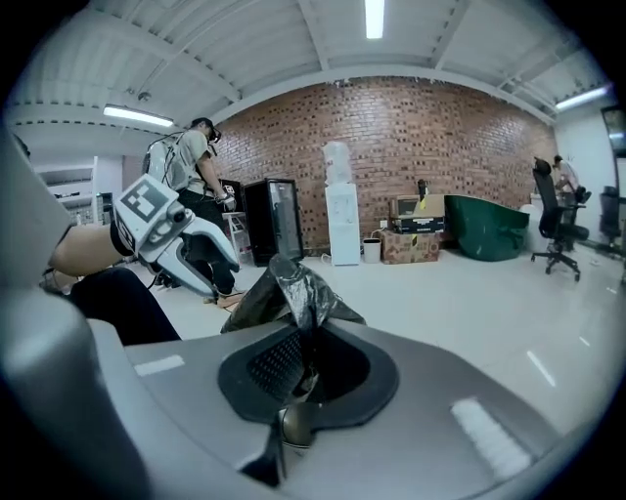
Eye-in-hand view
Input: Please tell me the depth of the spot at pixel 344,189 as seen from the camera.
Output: It's about 5 feet away.
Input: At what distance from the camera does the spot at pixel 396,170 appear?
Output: Somewhere near 5 feet.
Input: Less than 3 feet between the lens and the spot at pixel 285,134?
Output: no
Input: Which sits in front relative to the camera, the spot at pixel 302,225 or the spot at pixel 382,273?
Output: That would be the spot at pixel 382,273.
